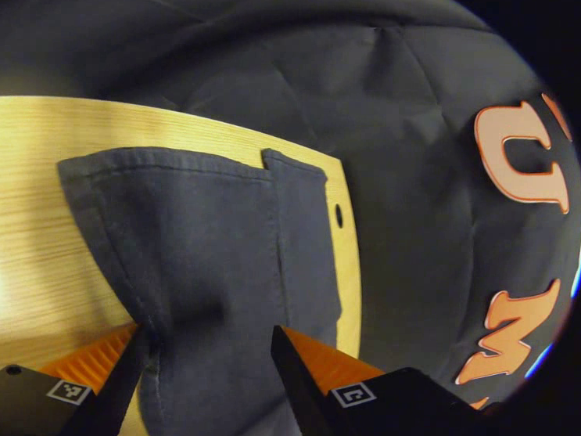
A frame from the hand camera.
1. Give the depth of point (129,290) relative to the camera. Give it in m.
0.121 metres.
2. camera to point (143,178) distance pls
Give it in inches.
5.5 inches.
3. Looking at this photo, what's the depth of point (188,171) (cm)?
17.9 centimetres.
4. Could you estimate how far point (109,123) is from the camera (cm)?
12.3 centimetres.
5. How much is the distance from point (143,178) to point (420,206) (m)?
0.674 metres.
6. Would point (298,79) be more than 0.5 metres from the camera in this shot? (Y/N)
Y.
